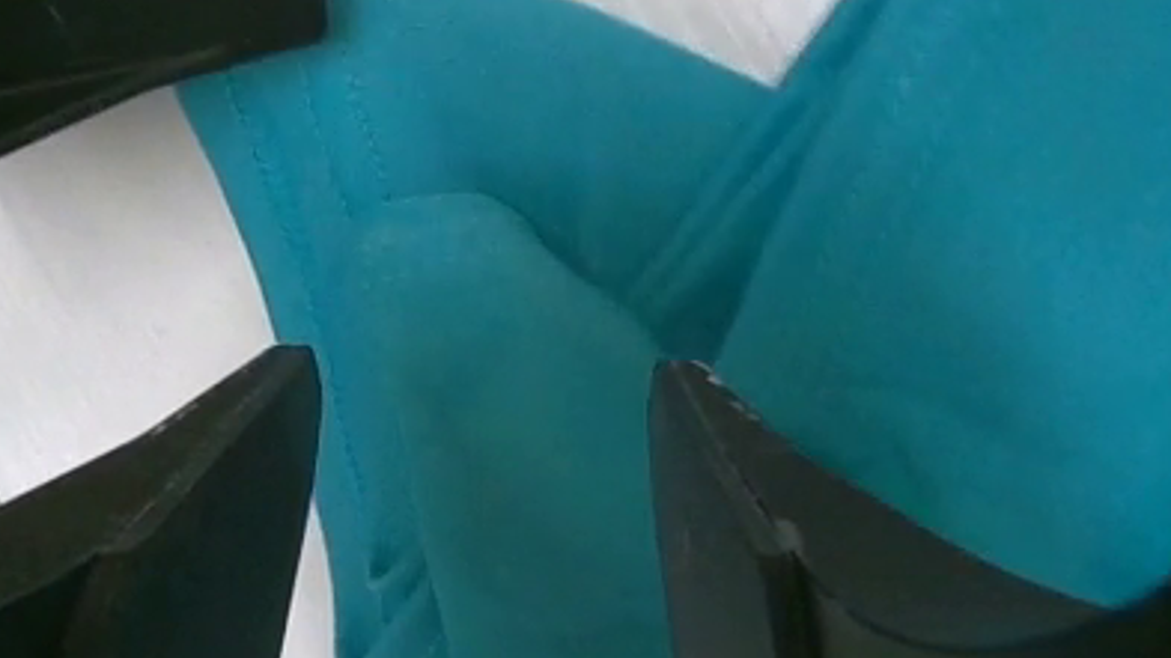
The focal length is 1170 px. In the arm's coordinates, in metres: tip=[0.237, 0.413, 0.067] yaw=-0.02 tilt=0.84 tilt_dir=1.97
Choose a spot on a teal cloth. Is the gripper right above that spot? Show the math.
Teal cloth: at (1083, 242)
Going straight down, the gripper lands at: (588, 334)
Offset right in the picture ≈ 0.070 m
Offset up in the picture ≈ 0.017 m
Picture right, in the arm's axes = (cos(yaw), sin(yaw)) = (cos(-0.02), sin(-0.02)) = (1.000, -0.020)
Picture up, in the arm's axes = (-sin(yaw), cos(yaw)) = (0.020, 1.000)
Move = offset right × picture right + offset up × picture up = 0.070 × (1.000, -0.020) + 0.017 × (0.020, 1.000) = (0.070, 0.016) m
New position = tip + move = (0.237, 0.413) + (0.070, 0.016) = (0.307, 0.429) m
Length of the move = √(0.070² + 0.016²) = 0.072 m
Lined up (within 0.02 m)? 0.072 ≥ 0.02, so no
